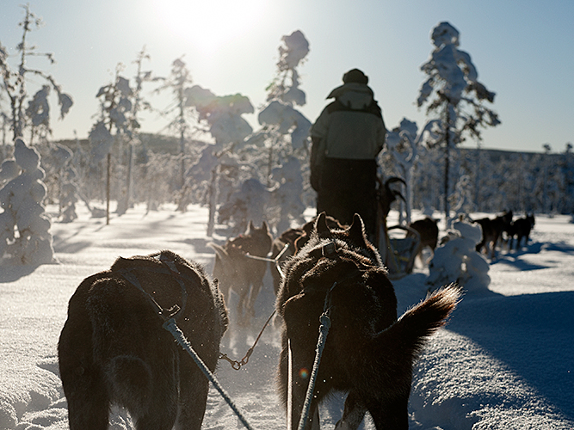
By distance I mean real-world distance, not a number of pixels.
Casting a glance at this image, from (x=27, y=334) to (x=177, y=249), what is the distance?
853 centimetres

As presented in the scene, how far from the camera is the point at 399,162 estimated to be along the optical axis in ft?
83.4

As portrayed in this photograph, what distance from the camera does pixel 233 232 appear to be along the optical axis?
18429 millimetres

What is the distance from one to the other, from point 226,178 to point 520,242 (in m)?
14.2

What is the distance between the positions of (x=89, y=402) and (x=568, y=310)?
512 centimetres

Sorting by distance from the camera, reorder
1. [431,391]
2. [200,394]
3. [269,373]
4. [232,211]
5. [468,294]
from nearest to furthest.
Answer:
[200,394]
[431,391]
[269,373]
[468,294]
[232,211]

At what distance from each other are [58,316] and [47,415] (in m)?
2.69

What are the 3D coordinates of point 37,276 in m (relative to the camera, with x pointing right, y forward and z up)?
(-5.14, 8.55, -1.26)

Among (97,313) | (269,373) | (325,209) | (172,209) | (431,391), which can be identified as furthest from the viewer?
(172,209)

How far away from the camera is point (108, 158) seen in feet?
95.0

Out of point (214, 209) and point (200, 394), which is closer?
point (200, 394)

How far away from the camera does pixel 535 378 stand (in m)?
3.40

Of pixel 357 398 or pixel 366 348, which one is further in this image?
pixel 357 398

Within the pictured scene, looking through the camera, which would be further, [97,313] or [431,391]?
[431,391]

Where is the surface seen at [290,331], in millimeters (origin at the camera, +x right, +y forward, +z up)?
(17, 2414, -662)

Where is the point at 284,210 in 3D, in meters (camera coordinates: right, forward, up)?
(-0.14, 19.74, 0.22)

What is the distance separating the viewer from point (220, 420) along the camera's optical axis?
334cm

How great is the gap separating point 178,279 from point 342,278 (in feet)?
2.99

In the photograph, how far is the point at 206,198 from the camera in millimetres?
26525

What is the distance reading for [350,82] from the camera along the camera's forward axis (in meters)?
5.81

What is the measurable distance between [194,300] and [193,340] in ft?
0.72

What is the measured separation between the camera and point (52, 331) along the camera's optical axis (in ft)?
15.6

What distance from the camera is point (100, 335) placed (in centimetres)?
182
